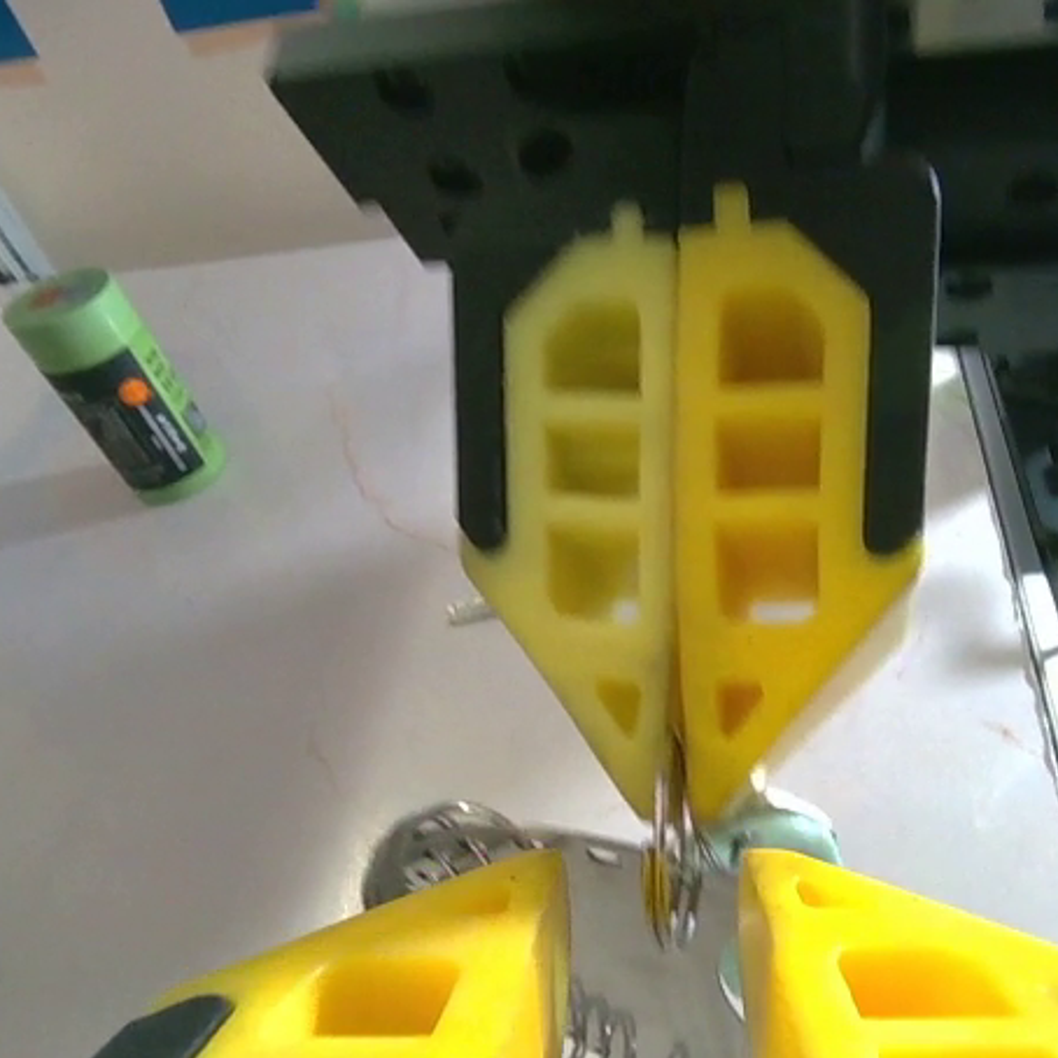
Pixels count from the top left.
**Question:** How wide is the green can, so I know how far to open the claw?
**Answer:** 1.9 inches

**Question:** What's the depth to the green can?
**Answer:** 15.6 inches

